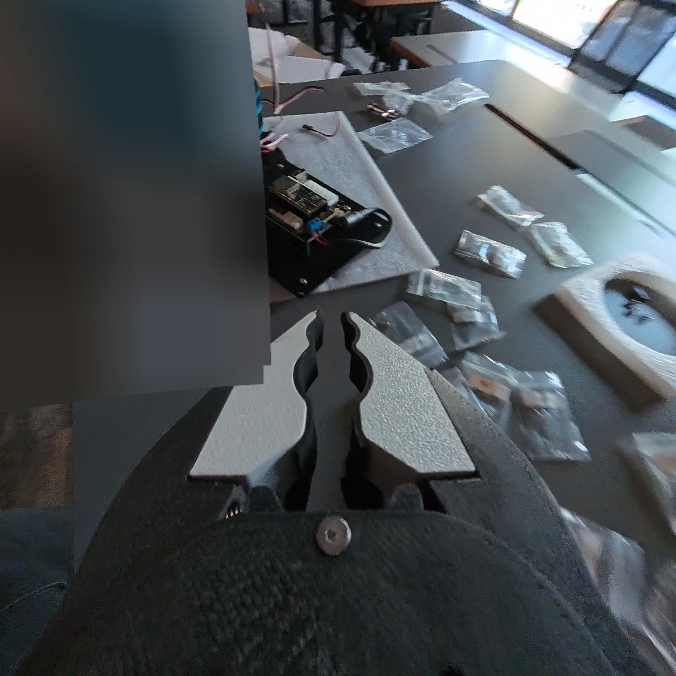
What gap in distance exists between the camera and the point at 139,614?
0.136 ft

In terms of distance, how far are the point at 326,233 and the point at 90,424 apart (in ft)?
0.75

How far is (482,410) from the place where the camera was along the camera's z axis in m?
0.20

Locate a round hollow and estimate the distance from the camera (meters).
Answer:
(592,314), 0.241 meters

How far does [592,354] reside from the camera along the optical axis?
23.7 centimetres

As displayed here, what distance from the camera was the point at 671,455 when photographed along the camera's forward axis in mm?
189

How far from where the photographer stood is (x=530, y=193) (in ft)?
1.13

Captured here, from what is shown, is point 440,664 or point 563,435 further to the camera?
point 563,435

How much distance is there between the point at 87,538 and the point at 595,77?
9.607 feet

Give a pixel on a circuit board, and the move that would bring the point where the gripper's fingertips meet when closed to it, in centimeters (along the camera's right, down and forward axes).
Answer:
(303,205), offset (-2.8, -10.2, 9.2)

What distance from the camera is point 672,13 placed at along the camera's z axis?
1476mm

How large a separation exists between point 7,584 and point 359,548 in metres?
0.37

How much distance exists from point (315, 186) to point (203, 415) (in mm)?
255

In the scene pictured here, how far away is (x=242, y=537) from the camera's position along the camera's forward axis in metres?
0.05

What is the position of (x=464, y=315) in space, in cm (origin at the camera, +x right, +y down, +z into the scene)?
(11.0, -1.9, 24.7)

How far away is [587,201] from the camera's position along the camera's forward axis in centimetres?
34.2

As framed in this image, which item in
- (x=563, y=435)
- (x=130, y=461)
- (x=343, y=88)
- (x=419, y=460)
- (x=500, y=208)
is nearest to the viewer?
(x=419, y=460)

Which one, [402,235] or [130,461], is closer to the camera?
[130,461]

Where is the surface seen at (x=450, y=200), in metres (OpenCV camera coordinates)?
(0.131, -0.159, 0.328)

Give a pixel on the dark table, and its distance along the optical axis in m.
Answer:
(475, 171), 0.360 m
